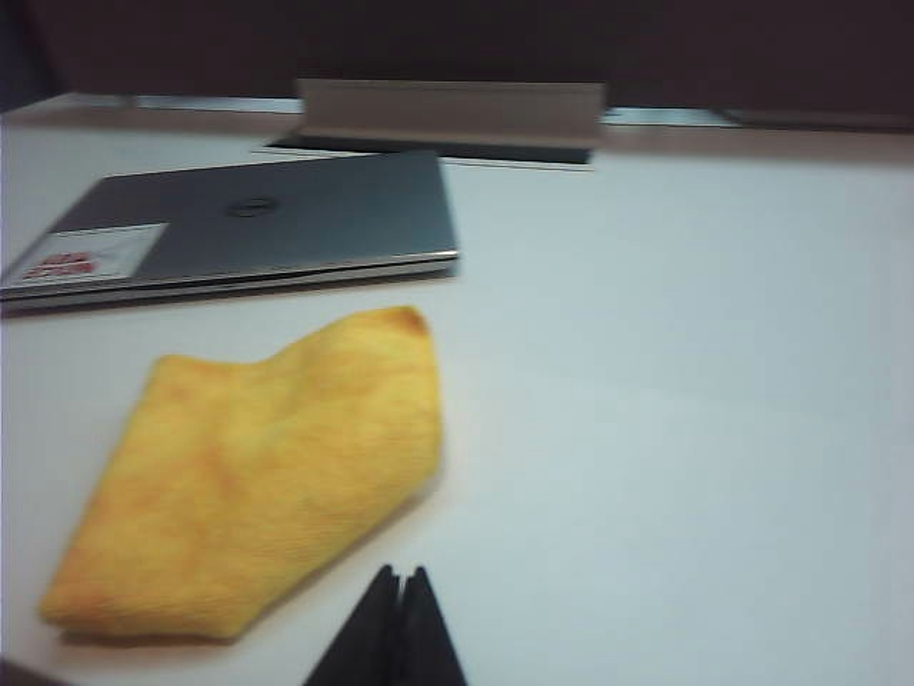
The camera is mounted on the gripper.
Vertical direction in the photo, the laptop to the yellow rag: down.
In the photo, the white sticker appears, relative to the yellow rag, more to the left.
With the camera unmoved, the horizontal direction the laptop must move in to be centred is right.
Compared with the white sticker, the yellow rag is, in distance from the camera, closer.
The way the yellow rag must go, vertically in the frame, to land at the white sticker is up.
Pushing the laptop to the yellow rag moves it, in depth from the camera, closer
